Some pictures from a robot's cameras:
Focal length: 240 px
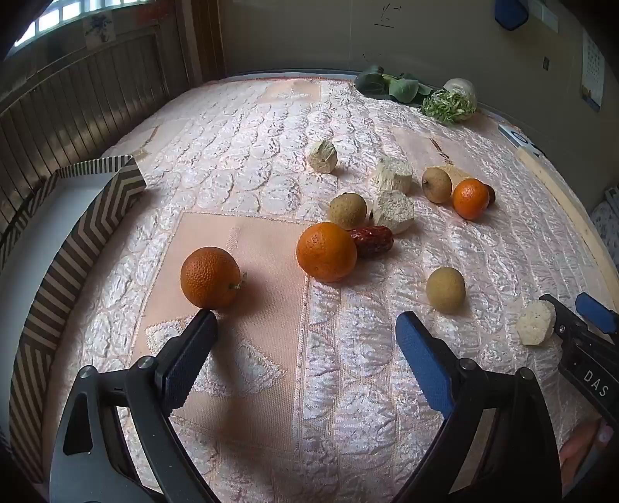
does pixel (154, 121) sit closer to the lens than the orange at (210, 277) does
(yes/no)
no
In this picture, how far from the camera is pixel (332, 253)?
It's about 11.3 cm away.
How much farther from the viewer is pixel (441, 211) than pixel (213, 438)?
My estimate is 8.7 cm.
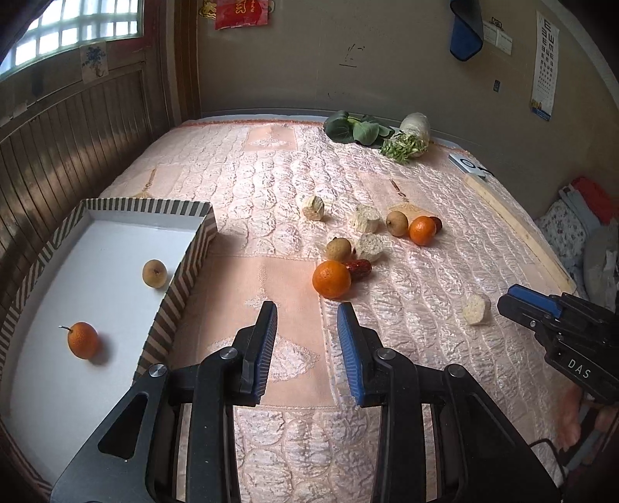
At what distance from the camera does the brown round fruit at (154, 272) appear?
Roughly 17.6 cm.
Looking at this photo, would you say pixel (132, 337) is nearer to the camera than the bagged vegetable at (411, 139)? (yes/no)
yes
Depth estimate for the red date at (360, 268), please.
20.4 cm, roughly.
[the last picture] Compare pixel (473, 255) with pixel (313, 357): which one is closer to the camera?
Pixel (313, 357), I think.
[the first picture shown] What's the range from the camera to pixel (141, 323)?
About 11.1 cm.
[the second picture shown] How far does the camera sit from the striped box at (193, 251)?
I'd estimate 18.4 cm.
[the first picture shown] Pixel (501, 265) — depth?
The depth is 13.4 cm.
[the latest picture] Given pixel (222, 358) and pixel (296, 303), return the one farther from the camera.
Pixel (296, 303) is deeper.
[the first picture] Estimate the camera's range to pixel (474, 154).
It's 23.3 cm away.
